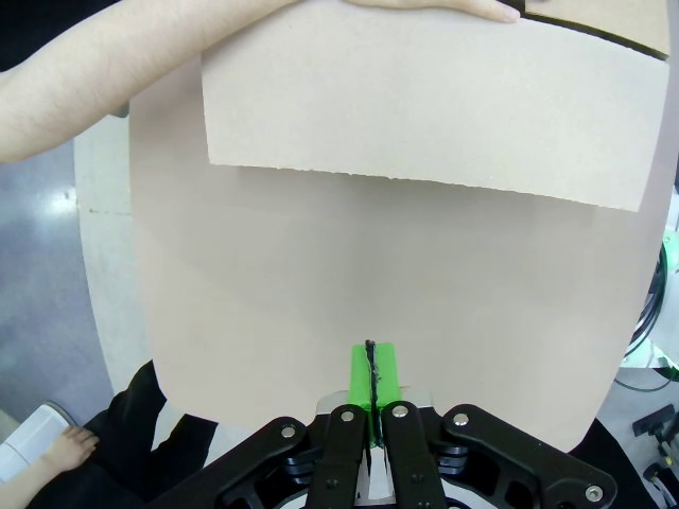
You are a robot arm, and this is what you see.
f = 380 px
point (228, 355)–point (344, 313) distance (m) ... 0.159
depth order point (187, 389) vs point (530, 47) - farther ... point (187, 389)
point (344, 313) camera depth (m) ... 0.400
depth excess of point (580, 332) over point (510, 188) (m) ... 0.120
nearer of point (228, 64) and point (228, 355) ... point (228, 64)
